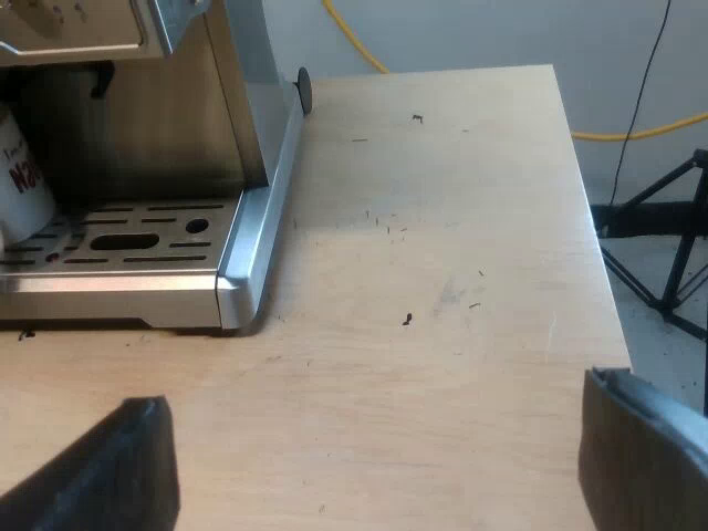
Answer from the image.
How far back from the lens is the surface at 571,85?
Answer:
49 inches
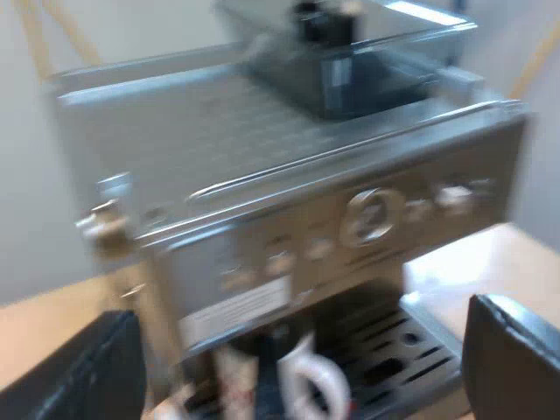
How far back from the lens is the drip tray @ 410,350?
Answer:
21 inches
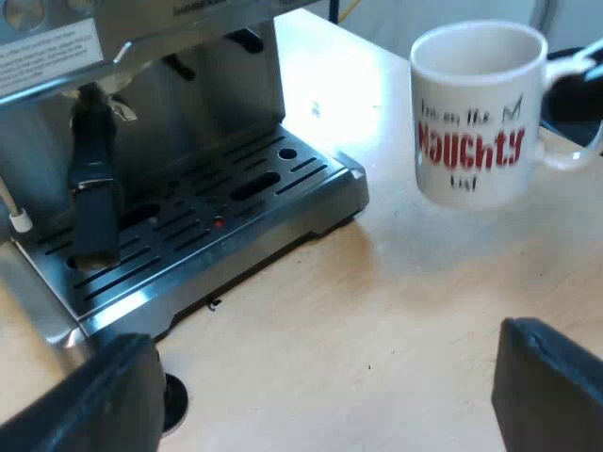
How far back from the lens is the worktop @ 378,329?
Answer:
19 inches
